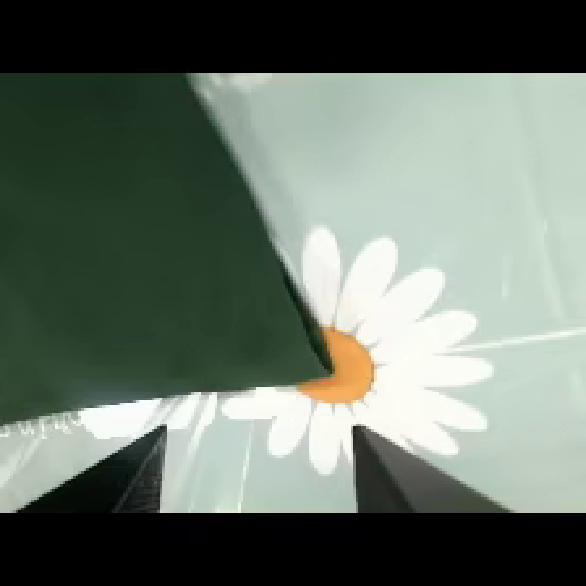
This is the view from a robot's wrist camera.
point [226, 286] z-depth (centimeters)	24.4
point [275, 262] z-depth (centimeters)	23.2
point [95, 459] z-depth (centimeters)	34.4
